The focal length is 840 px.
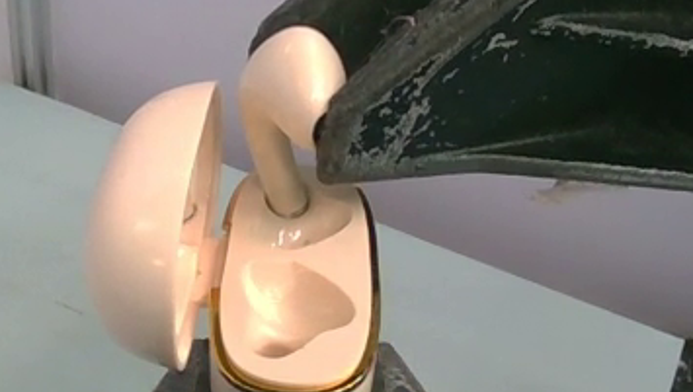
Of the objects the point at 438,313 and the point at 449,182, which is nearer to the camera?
the point at 438,313

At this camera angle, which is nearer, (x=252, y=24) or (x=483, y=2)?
(x=483, y=2)

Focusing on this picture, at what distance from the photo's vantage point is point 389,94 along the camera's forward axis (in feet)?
0.38

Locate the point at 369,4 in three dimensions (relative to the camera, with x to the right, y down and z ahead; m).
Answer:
(0.003, -0.027, 0.124)

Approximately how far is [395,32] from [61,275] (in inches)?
21.05

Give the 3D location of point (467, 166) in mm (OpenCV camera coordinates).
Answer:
(19, -4, 131)

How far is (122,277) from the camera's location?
98mm

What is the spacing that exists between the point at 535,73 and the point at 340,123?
32mm

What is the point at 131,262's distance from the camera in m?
0.10

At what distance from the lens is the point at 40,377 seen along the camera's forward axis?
0.51 m

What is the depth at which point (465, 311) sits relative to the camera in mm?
636

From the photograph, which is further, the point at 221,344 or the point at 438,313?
the point at 438,313

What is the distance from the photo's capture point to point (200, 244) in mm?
110

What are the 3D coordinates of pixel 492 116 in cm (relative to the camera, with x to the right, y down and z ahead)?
(2.2, -1.2, 12.7)

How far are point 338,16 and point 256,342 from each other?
0.161ft

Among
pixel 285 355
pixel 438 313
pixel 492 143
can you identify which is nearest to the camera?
pixel 285 355

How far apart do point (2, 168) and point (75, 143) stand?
76 mm

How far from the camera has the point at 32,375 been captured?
0.52m

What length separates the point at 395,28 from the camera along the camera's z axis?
123mm

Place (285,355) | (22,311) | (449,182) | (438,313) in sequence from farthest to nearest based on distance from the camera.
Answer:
1. (449,182)
2. (438,313)
3. (22,311)
4. (285,355)

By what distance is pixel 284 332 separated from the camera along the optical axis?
0.11 meters

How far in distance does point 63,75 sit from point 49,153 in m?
0.17
